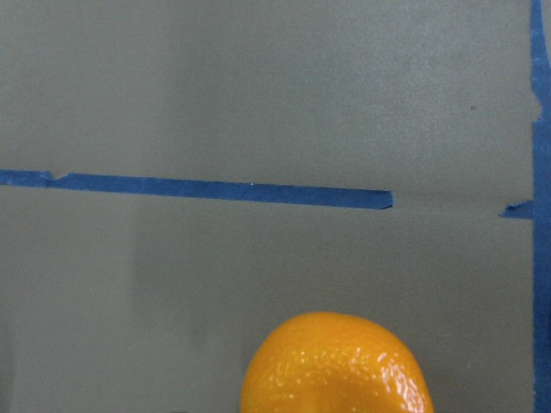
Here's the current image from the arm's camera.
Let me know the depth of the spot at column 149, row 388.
20.7 cm
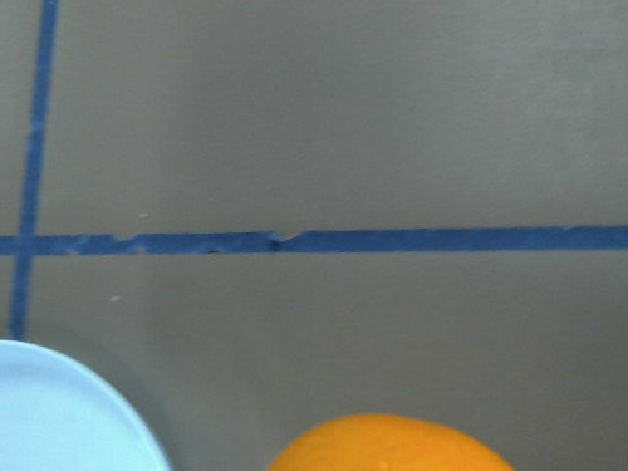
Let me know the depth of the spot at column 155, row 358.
26.1 cm
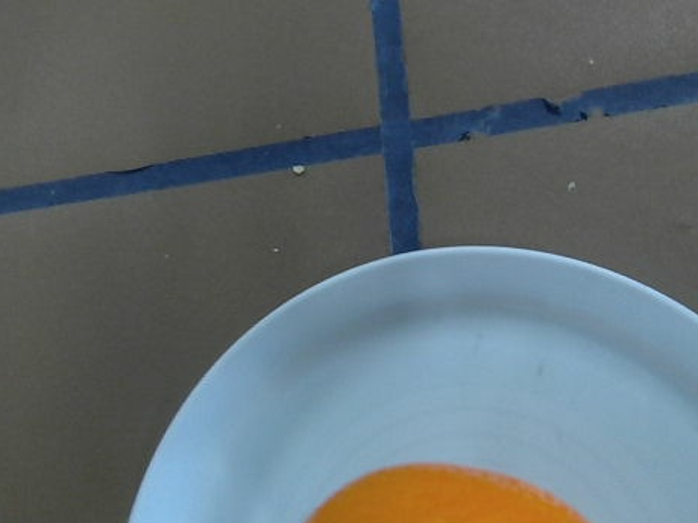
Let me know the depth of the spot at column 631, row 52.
20.8 cm
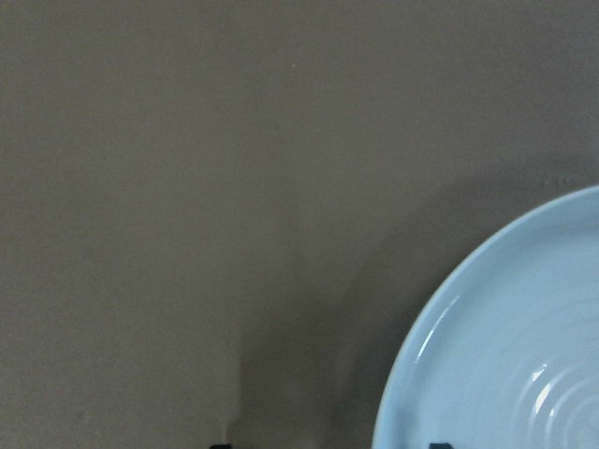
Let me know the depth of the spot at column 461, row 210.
15.3 cm
